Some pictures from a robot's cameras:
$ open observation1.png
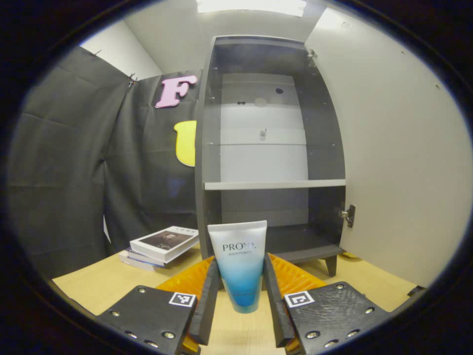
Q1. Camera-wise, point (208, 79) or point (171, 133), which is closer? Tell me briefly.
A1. Point (208, 79).

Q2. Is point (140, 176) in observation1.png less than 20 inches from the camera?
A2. no

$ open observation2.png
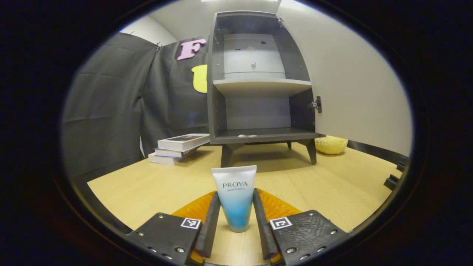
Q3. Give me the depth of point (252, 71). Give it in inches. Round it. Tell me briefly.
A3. 24 inches or so.

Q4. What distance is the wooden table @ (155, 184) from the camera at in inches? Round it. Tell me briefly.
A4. 11 inches, roughly.

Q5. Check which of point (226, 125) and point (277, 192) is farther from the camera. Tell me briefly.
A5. Probably point (226, 125).

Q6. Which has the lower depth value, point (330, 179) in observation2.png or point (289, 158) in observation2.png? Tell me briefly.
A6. Should be point (330, 179) in observation2.png.

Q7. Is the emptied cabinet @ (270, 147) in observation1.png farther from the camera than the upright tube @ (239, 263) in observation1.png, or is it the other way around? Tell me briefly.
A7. The emptied cabinet is further away.

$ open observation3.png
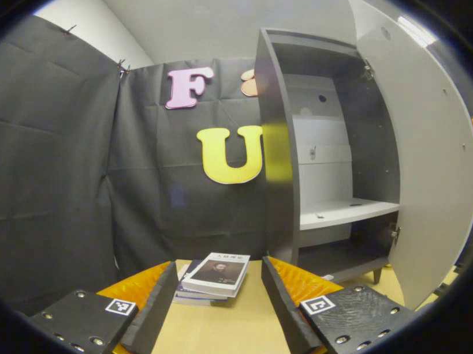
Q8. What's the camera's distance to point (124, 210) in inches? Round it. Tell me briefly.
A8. 32 inches from the camera.

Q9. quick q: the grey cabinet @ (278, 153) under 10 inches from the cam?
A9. no

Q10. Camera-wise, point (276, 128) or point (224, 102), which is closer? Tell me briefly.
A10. Point (276, 128) sits closer.

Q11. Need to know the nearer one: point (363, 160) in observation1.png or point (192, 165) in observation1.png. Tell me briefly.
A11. Point (363, 160) in observation1.png.

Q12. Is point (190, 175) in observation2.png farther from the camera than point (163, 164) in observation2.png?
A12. no

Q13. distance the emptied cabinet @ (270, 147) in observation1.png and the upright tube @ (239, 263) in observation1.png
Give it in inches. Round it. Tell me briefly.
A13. Estimated: 23 inches.

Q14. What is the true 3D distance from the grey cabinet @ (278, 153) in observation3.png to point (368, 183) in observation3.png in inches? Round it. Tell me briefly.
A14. I'd say 16 inches.

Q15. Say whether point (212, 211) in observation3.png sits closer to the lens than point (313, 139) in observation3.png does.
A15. no

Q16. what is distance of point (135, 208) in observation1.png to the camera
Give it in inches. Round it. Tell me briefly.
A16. 32 inches.

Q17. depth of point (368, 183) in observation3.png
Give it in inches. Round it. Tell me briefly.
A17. It's about 23 inches away.

